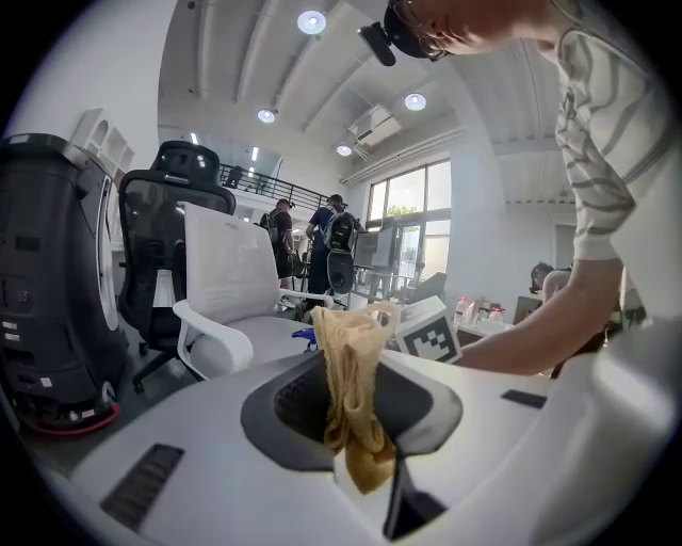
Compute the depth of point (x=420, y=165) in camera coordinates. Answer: 4296 millimetres
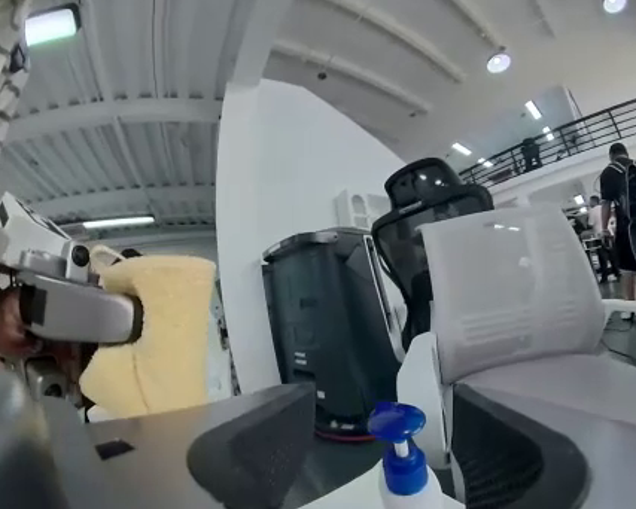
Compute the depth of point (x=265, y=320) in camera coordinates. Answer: 1294 millimetres
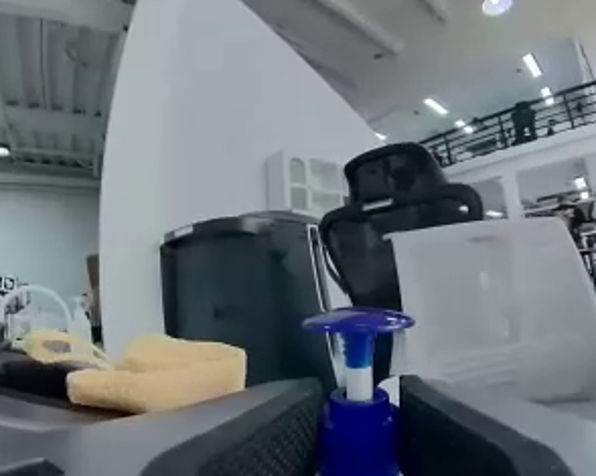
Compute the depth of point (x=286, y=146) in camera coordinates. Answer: 2757 millimetres
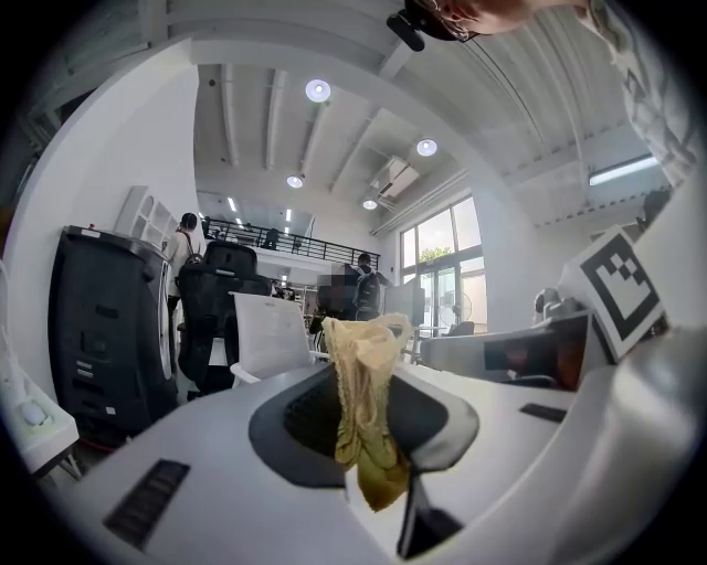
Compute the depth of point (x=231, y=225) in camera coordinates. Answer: 4593 millimetres
